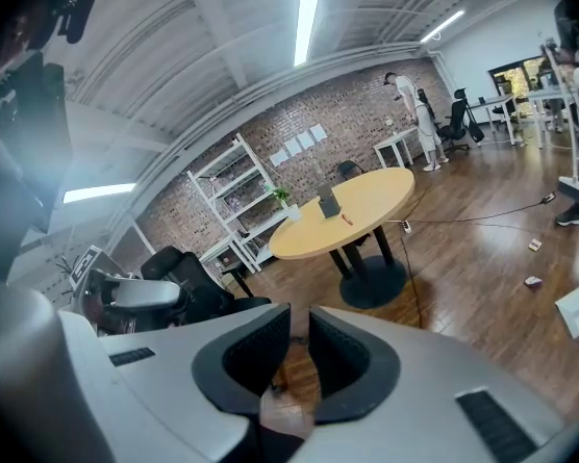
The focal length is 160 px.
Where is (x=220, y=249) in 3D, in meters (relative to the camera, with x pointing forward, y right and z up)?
(2.494, -1.145, -0.292)

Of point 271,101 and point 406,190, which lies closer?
point 406,190

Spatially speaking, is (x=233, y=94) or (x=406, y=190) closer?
(x=406, y=190)

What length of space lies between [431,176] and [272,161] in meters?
2.64

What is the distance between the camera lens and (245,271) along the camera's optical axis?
9.735ft

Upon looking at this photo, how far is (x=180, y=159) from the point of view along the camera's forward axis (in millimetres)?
2482

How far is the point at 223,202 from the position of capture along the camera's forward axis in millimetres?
2758

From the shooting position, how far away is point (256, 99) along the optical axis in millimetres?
2261

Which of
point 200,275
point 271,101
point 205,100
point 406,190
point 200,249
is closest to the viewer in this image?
point 406,190

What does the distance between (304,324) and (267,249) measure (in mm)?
1768

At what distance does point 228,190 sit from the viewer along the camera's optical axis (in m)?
2.55

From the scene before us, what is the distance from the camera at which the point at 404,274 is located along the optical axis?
95.1cm

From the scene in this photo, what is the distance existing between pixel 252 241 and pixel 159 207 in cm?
209.4

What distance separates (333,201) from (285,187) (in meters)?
2.15

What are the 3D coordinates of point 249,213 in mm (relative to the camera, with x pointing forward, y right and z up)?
(2890, -750, 329)

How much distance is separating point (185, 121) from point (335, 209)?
3017 mm

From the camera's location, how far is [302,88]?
2.23m

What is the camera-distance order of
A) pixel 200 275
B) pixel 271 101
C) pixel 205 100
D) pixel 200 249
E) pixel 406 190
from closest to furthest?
pixel 406 190
pixel 200 275
pixel 205 100
pixel 271 101
pixel 200 249

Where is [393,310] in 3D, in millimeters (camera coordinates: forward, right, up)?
(817, 651, -509)

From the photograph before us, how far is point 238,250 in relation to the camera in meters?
2.58

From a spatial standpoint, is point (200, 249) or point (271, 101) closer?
point (271, 101)

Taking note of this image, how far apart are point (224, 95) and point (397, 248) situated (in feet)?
10.89

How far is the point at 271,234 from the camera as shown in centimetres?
301.5
